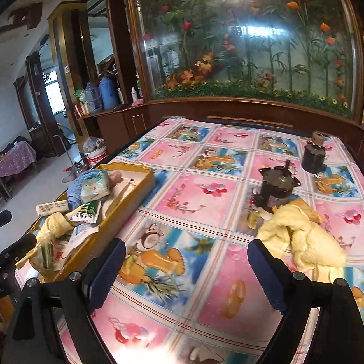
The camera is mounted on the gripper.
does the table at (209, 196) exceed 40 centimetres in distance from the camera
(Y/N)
N.
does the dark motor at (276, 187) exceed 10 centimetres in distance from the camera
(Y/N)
Y.
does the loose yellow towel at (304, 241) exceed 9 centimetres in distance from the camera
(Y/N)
Y.
